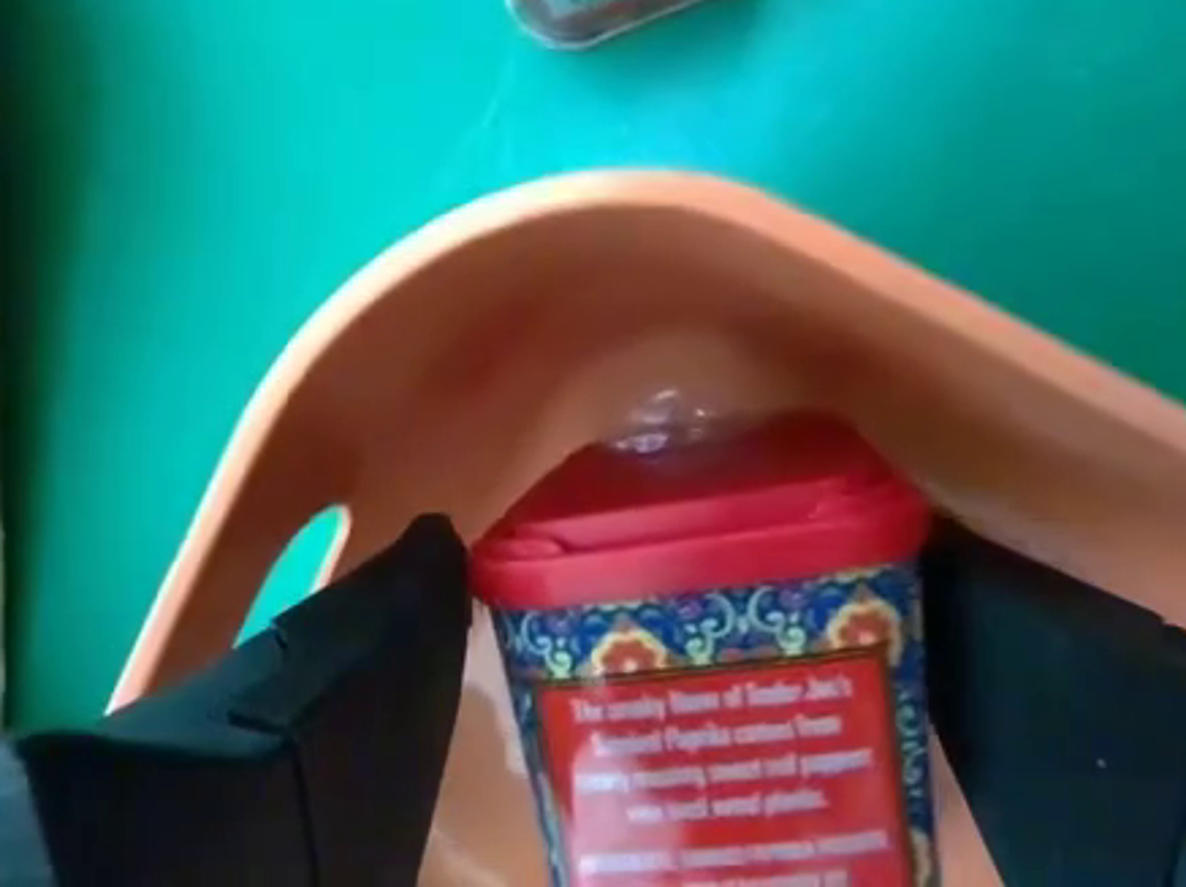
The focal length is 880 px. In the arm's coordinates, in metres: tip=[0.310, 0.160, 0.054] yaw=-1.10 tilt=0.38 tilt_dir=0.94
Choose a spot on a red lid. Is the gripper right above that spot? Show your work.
Red lid: at (701, 530)
Where the gripper would land: (680, 561)
Error right in the picture ≈ 0.005 m
Error up in the picture ≈ 0.009 m
Picture right, in the arm's axes = (cos(yaw), sin(yaw)) = (cos(-1.10), sin(-1.10)) = (0.454, -0.891)
Picture up, in the arm's axes = (-sin(yaw), cos(yaw)) = (0.891, 0.454)
Move = error right · picture right + error up · picture up = 0.005 · (0.454, -0.891) + 0.009 · (0.891, 0.454) = (0.010, 0.000) m
Target = tip + move = (0.310, 0.160) + (0.010, 0.000) = (0.320, 0.160) m
Length of the move = √(0.010² + 0.000²) = 0.010 m
Lined up (within 0.02 m)? 0.010 < 0.02, so yes
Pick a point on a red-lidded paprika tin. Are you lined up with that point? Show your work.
Red-lidded paprika tin: at (704, 684)
Where the gripper would land: (680, 561)
Error right in the picture ≈ 0.005 m
Error up in the picture ≈ -0.006 m
Picture right, in the arm's axes = (cos(yaw), sin(yaw)) = (cos(-1.10), sin(-1.10)) = (0.454, -0.891)
Picture up, in the arm's axes = (-sin(yaw), cos(yaw)) = (0.891, 0.454)
Move = error right · picture right + error up · picture up = 0.005 · (0.454, -0.891) + (-0.006) · (0.891, 0.454) = (-0.003, -0.007) m
Target = tip + move = (0.310, 0.160) + (-0.003, -0.007) = (0.307, 0.153) m
Length of the move = √((-0.003)² + (-0.007)²) = 0.008 m
Lined up (within 0.02 m)? 0.008 < 0.02, so yes
